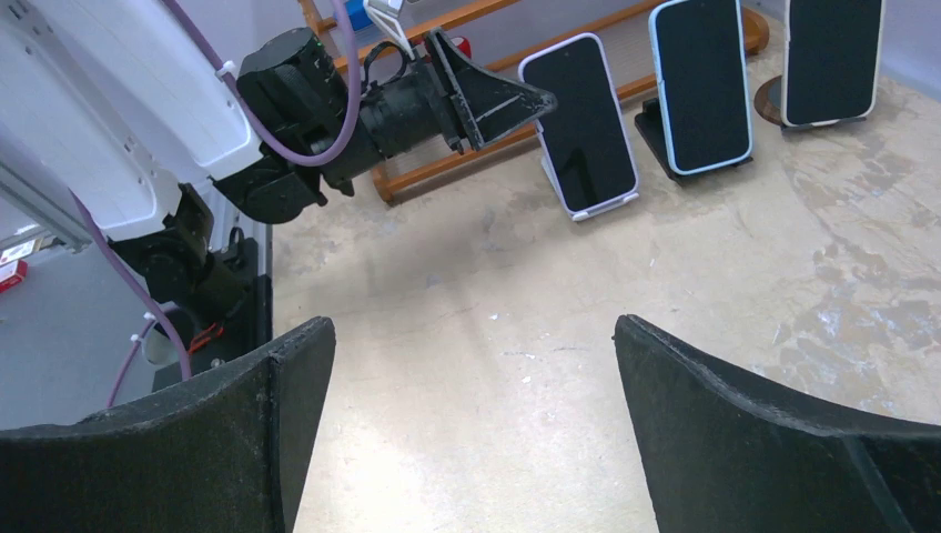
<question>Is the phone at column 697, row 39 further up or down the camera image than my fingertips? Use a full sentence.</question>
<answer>The phone at column 697, row 39 is further up in the camera image.</answer>
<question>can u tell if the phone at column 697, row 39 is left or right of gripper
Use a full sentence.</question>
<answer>To bring the tool in line with the phone at column 697, row 39, nudge it right.</answer>
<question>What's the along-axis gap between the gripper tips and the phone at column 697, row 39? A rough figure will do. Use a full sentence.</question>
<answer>The phone at column 697, row 39 lies ahead of the gripper tips, along the gripper axis, by 34 cm.</answer>
